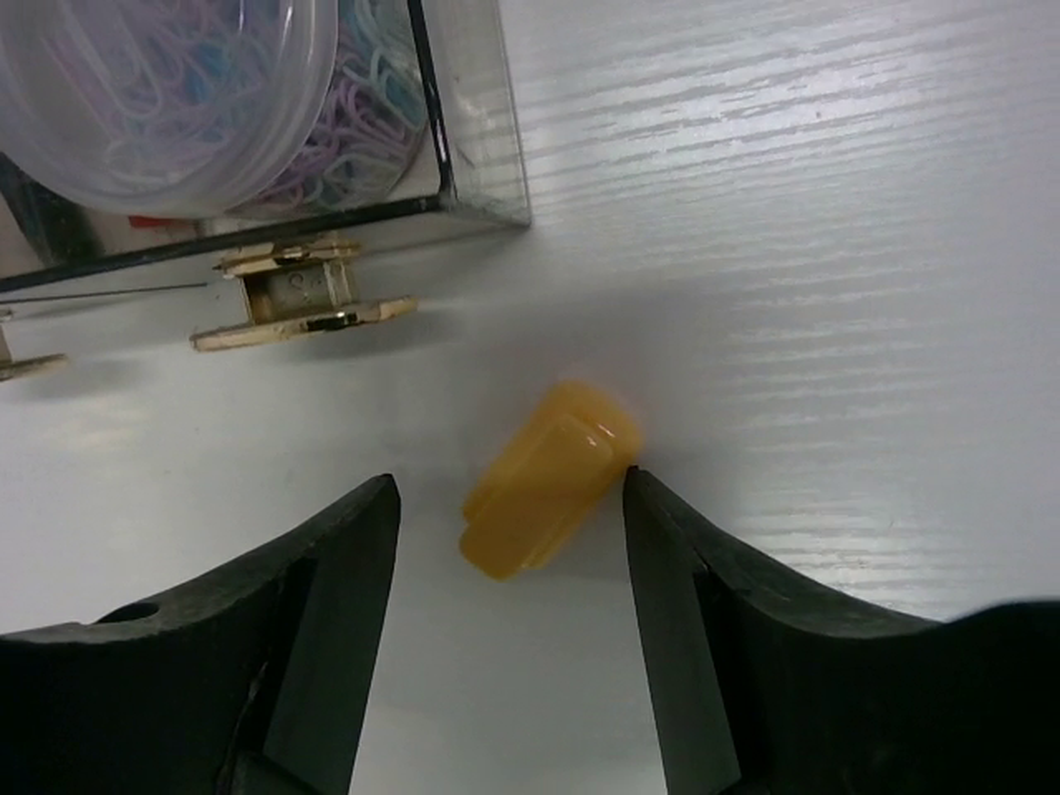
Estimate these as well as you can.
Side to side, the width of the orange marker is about 0.02 m.
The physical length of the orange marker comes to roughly 0.05 m.
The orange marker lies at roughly 0.14 m from the camera.
